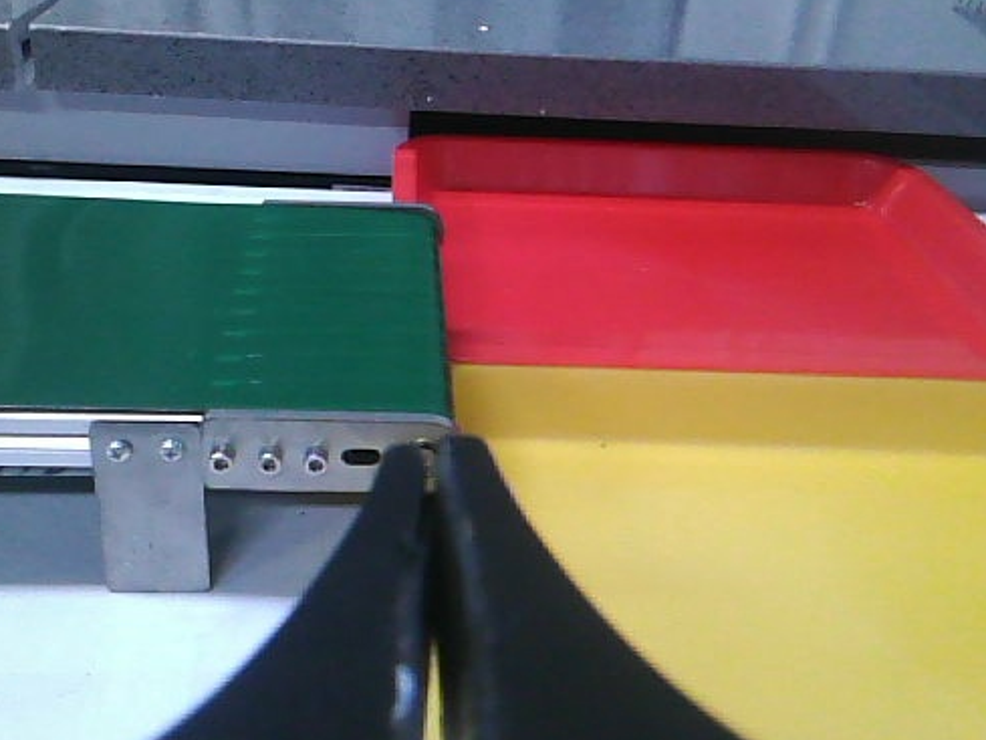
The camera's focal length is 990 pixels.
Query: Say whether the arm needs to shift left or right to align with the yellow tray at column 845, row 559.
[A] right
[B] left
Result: A
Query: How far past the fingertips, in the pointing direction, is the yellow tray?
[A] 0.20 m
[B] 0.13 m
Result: A
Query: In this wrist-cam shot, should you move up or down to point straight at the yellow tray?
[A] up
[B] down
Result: B
